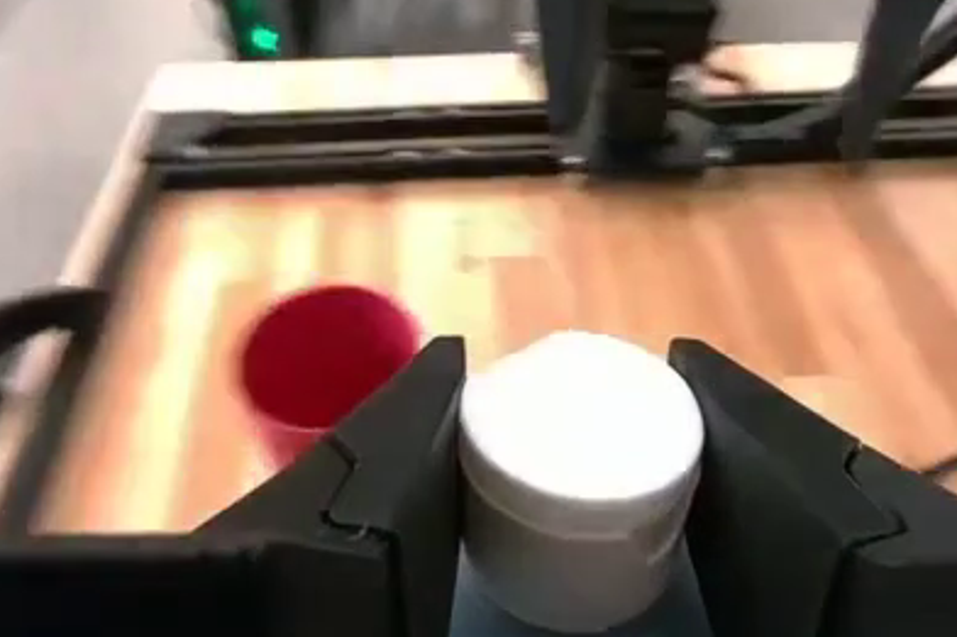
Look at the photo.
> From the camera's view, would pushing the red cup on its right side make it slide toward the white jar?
No.
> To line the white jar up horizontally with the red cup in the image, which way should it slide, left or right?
Left.
